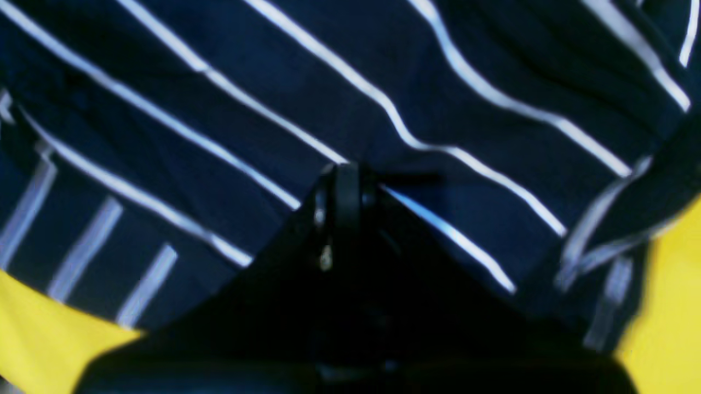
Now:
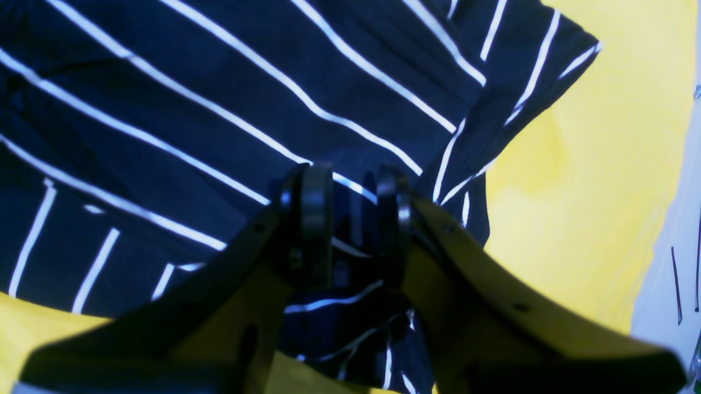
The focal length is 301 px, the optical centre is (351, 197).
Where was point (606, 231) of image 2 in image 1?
out of view
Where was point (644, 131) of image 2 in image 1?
out of view
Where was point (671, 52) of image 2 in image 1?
out of view
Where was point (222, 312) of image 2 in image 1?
on the gripper
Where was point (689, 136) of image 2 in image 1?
out of view
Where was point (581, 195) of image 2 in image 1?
out of view
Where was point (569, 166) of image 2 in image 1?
out of view
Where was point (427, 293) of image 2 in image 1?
on the gripper
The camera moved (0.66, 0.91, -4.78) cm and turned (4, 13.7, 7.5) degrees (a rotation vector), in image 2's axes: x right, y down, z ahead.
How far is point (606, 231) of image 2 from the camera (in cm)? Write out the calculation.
Same point in image 1: out of view, so can't triangulate
Depth by eye ≈ 25.0 cm
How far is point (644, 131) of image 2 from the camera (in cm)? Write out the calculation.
Same point in image 1: out of view, so can't triangulate
Depth by eye ≈ 25.0 cm
